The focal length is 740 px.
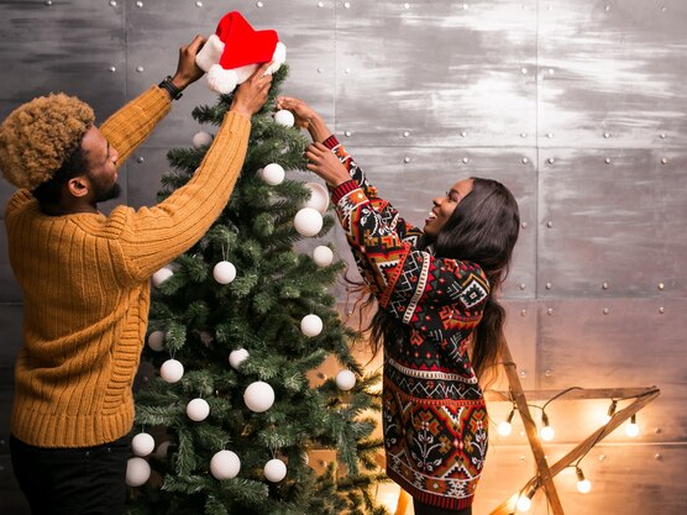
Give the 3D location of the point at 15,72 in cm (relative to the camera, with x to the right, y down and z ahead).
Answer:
(-131, -74, 294)

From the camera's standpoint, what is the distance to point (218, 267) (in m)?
1.98

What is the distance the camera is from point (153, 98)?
218cm

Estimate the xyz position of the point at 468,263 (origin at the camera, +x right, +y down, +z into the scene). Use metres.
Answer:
(0.37, 0.02, 2.16)

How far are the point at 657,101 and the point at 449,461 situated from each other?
6.25 feet

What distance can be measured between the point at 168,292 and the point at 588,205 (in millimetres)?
1915

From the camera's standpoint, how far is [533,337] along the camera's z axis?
3.17 metres

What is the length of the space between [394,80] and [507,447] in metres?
1.62

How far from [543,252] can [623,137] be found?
0.59 m

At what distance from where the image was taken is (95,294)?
5.53 feet

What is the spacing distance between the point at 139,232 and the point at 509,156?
1.88 meters

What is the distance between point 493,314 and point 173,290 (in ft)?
3.45

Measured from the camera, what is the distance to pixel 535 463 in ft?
10.1

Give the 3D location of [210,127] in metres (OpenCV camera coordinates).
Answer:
(-0.53, -0.52, 2.97)

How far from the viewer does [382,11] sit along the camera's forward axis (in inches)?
119

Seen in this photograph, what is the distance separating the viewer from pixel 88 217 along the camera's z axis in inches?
66.7

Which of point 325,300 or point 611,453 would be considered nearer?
point 325,300

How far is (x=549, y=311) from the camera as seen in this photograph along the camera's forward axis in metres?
3.17

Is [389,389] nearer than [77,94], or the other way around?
[389,389]

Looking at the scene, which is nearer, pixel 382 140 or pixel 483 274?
pixel 483 274

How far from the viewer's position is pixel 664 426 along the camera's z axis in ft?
10.7
